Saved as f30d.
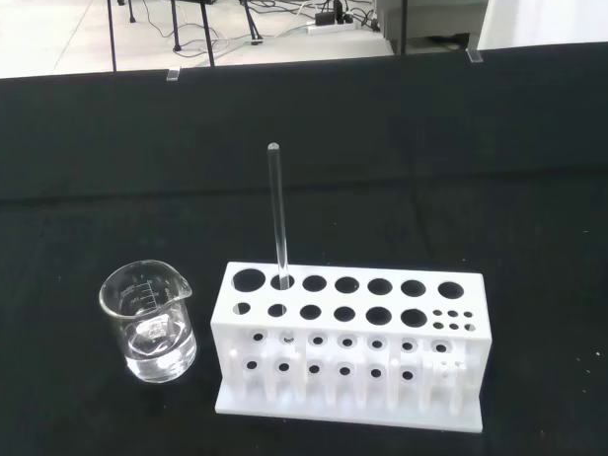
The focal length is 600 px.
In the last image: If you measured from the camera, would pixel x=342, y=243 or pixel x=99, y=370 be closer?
pixel x=99, y=370
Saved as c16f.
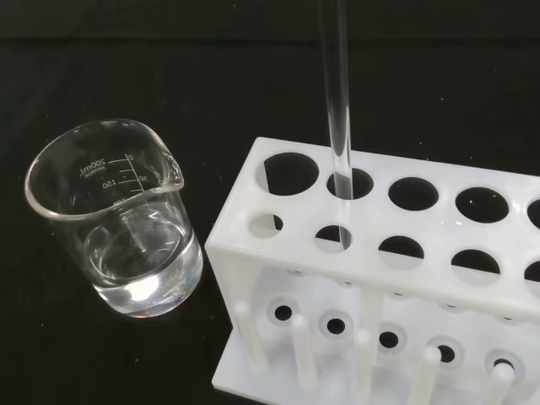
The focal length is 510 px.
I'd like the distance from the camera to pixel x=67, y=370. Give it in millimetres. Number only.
289
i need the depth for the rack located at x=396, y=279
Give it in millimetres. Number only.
202
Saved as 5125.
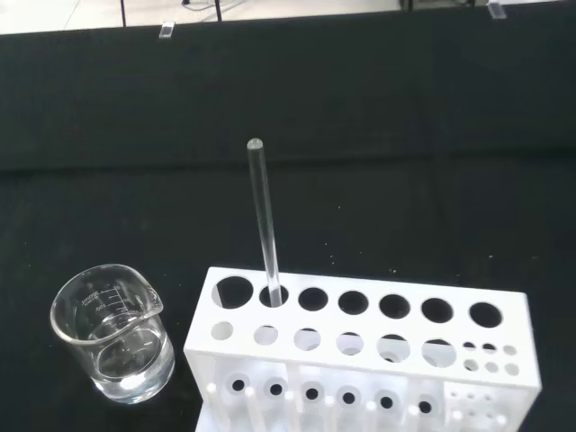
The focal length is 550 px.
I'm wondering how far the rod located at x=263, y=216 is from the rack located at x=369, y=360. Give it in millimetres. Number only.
122
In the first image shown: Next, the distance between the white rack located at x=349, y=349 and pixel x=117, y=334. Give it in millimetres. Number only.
199
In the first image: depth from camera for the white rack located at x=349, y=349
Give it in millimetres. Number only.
509
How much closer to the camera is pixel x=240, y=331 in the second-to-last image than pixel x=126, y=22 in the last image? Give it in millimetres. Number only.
2238
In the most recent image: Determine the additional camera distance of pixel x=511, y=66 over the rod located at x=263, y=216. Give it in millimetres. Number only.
415
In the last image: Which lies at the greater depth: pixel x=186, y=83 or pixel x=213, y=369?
pixel x=186, y=83
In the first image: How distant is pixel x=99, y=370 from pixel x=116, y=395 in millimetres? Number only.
35
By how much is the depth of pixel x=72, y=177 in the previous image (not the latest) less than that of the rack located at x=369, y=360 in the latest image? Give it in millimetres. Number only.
75
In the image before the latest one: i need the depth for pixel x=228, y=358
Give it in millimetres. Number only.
277
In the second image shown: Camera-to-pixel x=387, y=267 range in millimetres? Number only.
207
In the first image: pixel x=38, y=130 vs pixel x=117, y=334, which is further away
pixel x=38, y=130
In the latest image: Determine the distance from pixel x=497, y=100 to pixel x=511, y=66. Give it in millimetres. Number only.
80
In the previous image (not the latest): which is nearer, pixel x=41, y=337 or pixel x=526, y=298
pixel x=526, y=298
